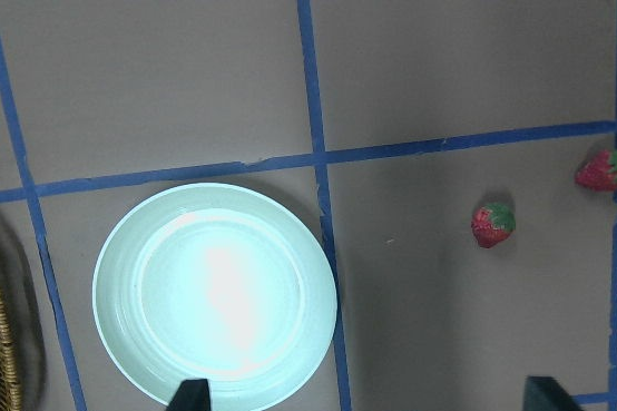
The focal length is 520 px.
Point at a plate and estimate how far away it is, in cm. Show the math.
Position in the image: (214, 290)
Endpoints: (95, 268), (334, 328)
Size in pixels = √((334 - 95)² + (328 - 268)²) = 246 px
Actual size ≈ 19.8 cm
Distance from the camera = focal length × actual size / size in pixels = 520 × 19.8 / 246 = 41.9 cm
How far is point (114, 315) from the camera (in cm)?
43.1
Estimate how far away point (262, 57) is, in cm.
39.9
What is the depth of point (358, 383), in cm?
46.3
